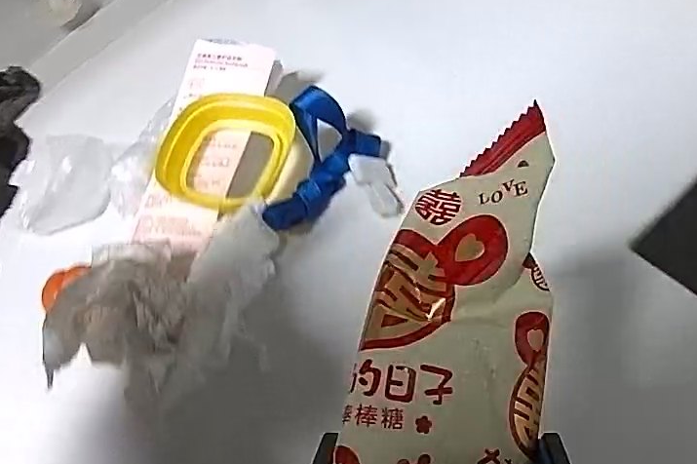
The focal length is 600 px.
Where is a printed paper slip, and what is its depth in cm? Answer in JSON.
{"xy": [217, 82], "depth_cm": 32.0}
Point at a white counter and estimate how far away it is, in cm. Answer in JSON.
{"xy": [632, 121], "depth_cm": 28.8}
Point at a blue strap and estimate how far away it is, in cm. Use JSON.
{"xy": [329, 160], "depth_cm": 30.5}
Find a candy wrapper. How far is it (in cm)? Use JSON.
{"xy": [446, 394], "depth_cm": 10.7}
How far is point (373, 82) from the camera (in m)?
0.36
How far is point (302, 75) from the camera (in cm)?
38.2
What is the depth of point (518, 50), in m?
0.34
